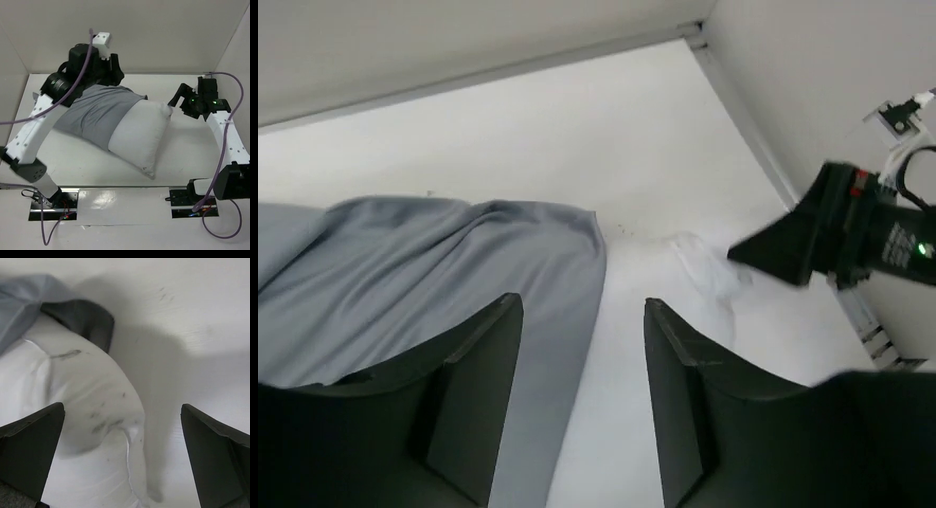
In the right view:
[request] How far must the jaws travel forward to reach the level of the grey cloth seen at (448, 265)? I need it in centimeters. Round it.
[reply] 24 centimeters
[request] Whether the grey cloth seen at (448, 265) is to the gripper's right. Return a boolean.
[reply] false
